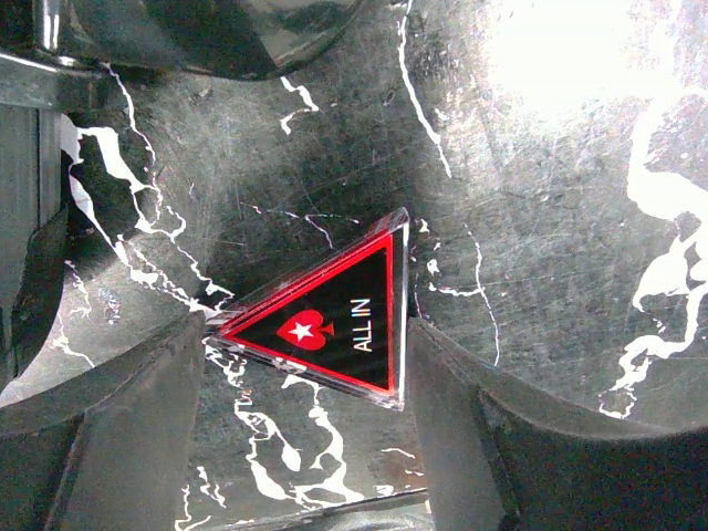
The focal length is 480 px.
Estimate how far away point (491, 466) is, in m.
0.078
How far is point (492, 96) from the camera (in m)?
0.115
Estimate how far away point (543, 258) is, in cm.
13.8
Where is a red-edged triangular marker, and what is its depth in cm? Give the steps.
Location: (324, 325)
Opposite edges: (243, 301), (405, 309)
Span in pixels = √((405 − 243)² + (309 − 301)²) = 162 px
Real span ≈ 4.7 cm
Depth = focal length × real span ÷ span in pixels = 480 × 4.7 ÷ 162 = 13.9 cm
